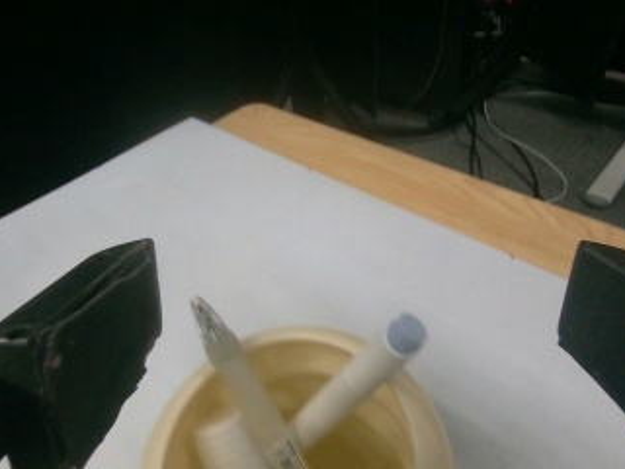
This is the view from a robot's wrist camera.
Question: How far away from the viewer does the spot at x=362, y=178 sit?
Answer: About 42.6 centimetres.

Question: distance from the spot at x=604, y=151 to the white marker located at x=356, y=382?
Answer: Around 162.7 centimetres.

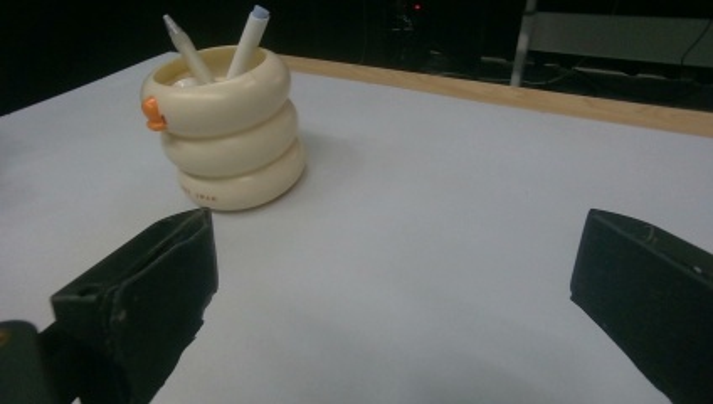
Question: How far away from the viewer does the pens located at x=248, y=39 sit?
Answer: About 26.3 centimetres.

Question: distance from the spot at x=512, y=207 to the pens located at x=248, y=39?
Answer: Around 22.5 centimetres.

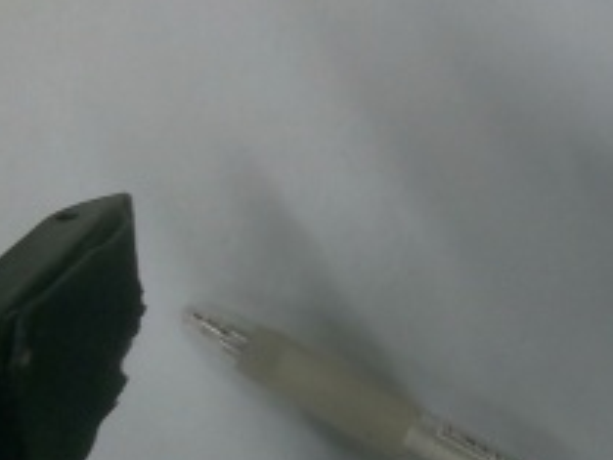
Question: How far away from the viewer does the spot at x=555, y=86 sit?
Answer: About 15.5 centimetres.

Question: distance from the spot at x=593, y=92 to the spot at x=89, y=39?
Answer: Around 12.8 centimetres.

